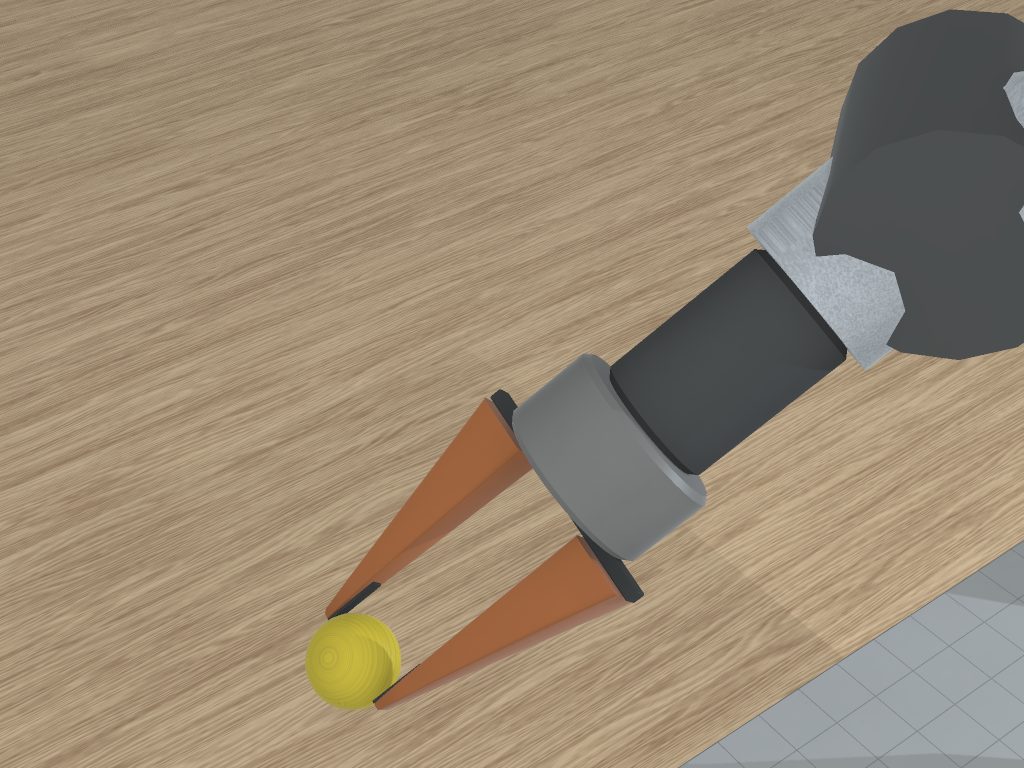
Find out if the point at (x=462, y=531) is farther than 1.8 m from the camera Yes.
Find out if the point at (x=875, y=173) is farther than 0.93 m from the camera No.
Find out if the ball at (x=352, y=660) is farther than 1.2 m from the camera No.
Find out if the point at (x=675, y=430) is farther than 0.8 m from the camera No.
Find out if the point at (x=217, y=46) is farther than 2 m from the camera Yes.
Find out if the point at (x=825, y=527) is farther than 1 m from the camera Yes.
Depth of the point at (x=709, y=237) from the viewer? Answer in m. Estimated at 2.95 m.
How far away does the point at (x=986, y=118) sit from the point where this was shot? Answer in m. The camera is 0.46 m from the point at (x=986, y=118).
